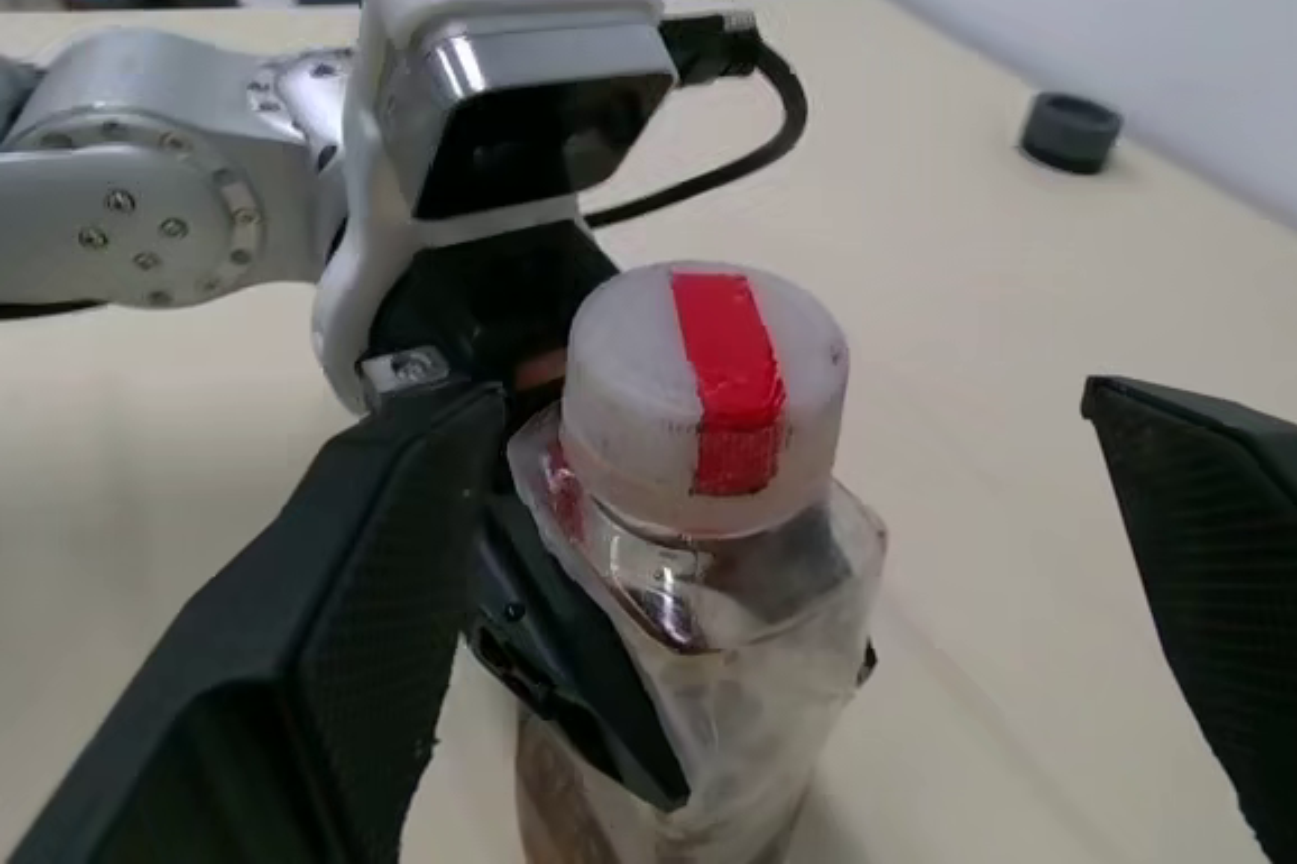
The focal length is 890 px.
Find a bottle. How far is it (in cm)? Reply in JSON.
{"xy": [676, 483], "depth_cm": 11.0}
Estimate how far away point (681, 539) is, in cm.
11.6
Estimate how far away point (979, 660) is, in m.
0.283
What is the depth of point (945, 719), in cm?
26.5
